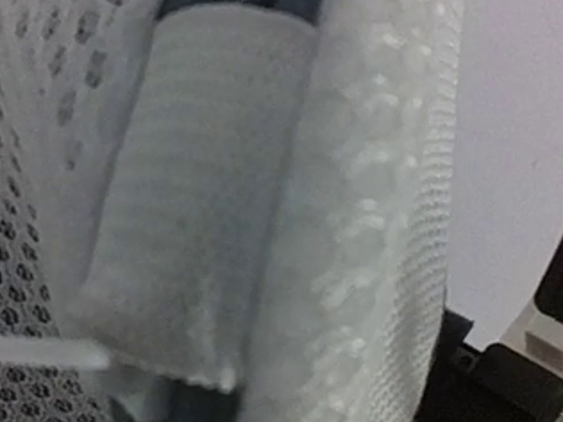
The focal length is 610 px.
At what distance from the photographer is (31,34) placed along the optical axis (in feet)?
0.213

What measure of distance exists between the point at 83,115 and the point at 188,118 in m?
0.015

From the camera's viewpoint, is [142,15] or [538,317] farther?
[538,317]

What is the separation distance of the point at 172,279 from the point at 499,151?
0.713 metres

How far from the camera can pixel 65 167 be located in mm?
63

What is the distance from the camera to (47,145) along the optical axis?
64mm

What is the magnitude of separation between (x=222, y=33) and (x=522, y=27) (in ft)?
2.415

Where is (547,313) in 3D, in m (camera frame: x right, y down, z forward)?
(0.119, 0.046, 0.253)

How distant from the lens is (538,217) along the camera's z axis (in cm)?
71.1

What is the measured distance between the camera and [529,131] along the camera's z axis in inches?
27.64

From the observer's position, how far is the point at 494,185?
0.712 meters

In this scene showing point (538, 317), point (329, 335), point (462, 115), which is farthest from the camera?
point (462, 115)

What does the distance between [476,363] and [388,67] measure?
0.722 ft

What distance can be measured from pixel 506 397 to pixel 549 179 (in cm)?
54.3

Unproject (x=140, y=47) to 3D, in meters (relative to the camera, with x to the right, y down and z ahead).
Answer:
(-0.014, -0.016, 0.059)

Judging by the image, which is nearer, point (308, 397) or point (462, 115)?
point (308, 397)

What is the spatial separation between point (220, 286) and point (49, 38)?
35 millimetres

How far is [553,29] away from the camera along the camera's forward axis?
0.688m

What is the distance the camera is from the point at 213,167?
0.176 ft

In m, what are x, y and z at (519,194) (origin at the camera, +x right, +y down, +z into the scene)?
(0.291, -0.020, 0.710)

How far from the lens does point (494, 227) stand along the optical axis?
717 millimetres

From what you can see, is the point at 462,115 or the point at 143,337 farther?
the point at 462,115

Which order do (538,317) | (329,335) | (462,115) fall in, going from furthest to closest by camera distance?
(462,115) → (538,317) → (329,335)
